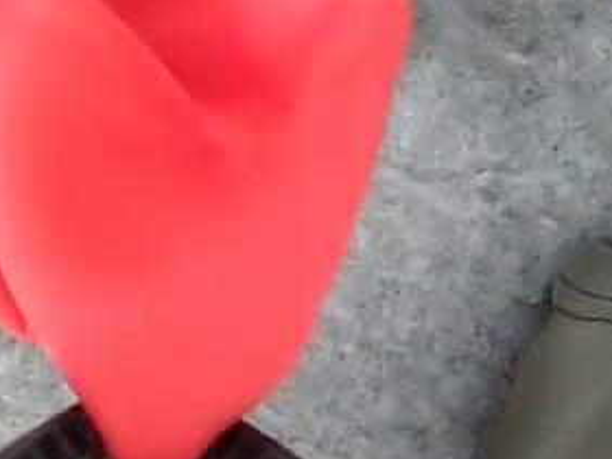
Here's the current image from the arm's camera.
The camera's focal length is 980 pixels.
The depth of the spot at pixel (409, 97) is 9.2 in.
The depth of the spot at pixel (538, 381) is 8.9 in.
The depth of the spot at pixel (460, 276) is 9.6 in.
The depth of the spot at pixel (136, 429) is 5.1 in.
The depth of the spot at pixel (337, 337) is 9.7 in.
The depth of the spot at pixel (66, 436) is 4.9 in.
